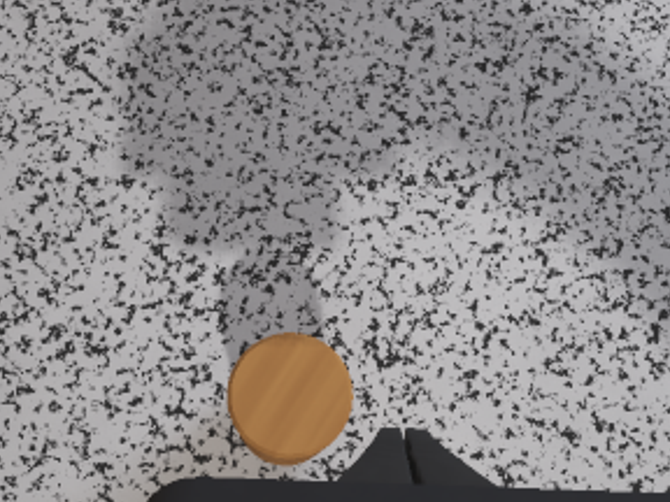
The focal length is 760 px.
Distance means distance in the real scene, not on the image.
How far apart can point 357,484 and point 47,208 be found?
279mm

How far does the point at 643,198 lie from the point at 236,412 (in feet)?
0.681

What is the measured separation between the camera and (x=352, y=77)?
338 mm

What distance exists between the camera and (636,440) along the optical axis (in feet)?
0.981

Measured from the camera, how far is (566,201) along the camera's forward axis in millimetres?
328

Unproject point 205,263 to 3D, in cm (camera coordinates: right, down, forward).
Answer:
(-5.2, 0.5, 30.7)

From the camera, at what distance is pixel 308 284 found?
30.8 cm

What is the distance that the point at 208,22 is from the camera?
0.340 m

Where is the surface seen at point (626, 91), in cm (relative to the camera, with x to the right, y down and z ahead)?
(12.9, -7.0, 34.7)

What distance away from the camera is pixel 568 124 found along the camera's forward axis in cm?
33.9

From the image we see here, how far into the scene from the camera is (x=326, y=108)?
0.332 meters

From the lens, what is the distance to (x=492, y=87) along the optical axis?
34.2cm
